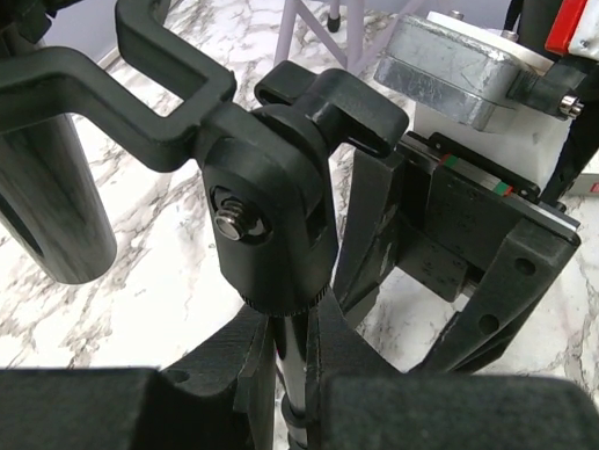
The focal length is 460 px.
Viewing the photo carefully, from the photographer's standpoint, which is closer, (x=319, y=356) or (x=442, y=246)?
(x=319, y=356)

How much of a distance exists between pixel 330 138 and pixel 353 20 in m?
0.470

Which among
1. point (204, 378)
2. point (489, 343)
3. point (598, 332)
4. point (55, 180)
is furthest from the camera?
point (598, 332)

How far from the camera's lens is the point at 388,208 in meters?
0.200

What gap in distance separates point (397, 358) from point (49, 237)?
0.965 ft

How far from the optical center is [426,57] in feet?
0.458

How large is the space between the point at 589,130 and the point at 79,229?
9.00 inches

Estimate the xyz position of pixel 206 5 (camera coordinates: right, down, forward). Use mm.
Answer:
(-146, -347, 726)

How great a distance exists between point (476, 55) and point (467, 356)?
0.407 ft

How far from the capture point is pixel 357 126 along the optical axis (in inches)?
3.13

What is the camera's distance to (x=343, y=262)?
217 mm

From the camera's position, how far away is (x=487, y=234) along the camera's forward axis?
0.187 m

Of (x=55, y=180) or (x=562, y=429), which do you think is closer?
(x=562, y=429)

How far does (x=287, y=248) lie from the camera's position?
8.1cm

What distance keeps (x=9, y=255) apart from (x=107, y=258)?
380mm

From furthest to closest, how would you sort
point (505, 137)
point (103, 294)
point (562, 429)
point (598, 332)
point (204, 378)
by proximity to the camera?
point (103, 294) > point (598, 332) > point (505, 137) > point (204, 378) > point (562, 429)

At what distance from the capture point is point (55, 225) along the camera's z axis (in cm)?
13.2

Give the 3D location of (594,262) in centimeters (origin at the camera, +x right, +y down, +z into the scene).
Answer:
(26.7, 3.4, 39.7)

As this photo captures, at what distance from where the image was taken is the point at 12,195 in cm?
12.1

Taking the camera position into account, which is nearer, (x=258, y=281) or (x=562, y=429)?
(x=562, y=429)

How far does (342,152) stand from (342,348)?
17.03 inches

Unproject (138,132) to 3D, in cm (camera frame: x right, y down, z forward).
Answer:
(-2.5, -1.5, 7.3)

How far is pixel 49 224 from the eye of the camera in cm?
13.1
